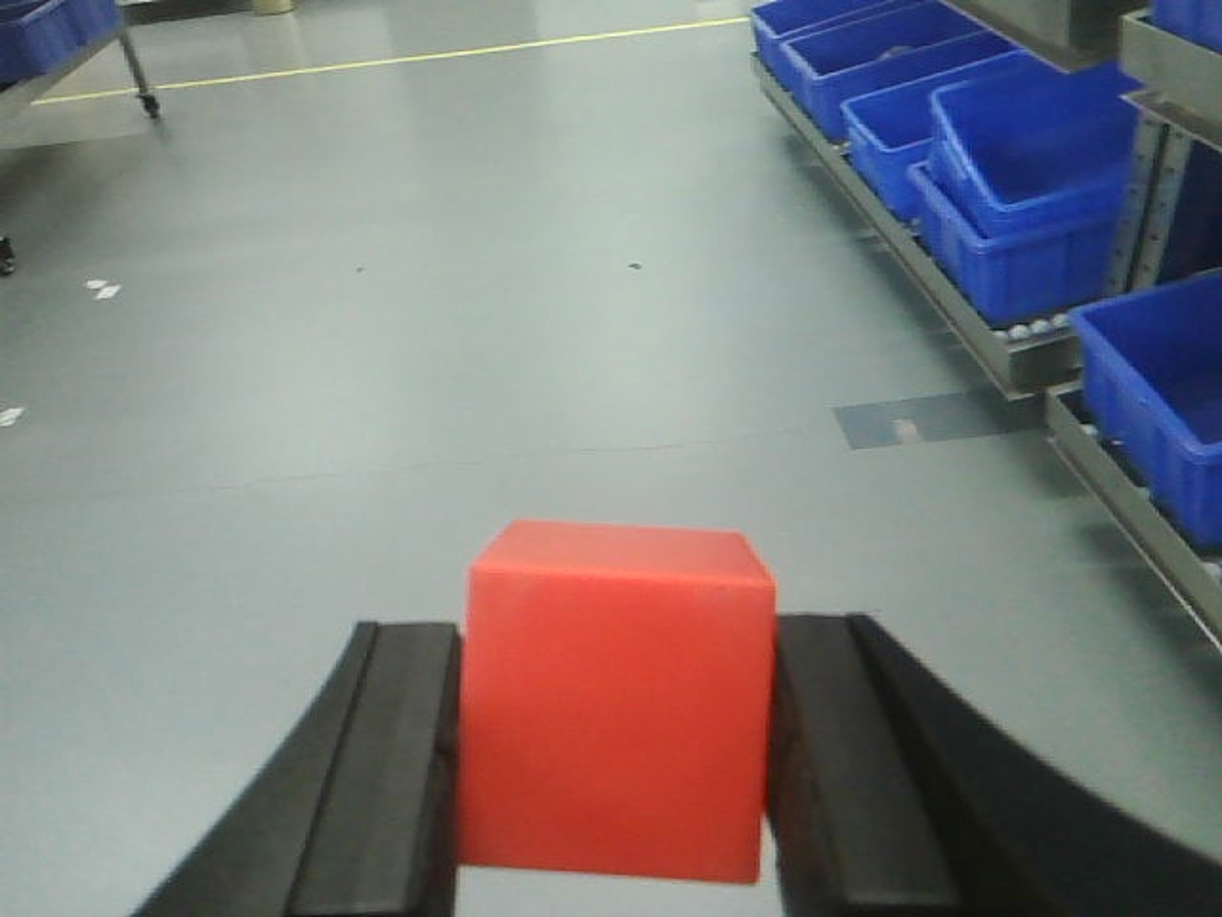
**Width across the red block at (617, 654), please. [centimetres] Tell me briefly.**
The red block at (617, 654) is approximately 3.6 cm in width.

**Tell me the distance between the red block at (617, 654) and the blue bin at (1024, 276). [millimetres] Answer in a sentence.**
The actual distance between the red block at (617, 654) and the blue bin at (1024, 276) is close to 1492 mm.

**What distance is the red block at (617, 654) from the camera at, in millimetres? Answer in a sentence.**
The distance from the camera to the red block at (617, 654) is 114 mm.

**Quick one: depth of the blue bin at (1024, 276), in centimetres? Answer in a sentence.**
The camera sees the blue bin at (1024, 276) at a depth of 144.1 cm.

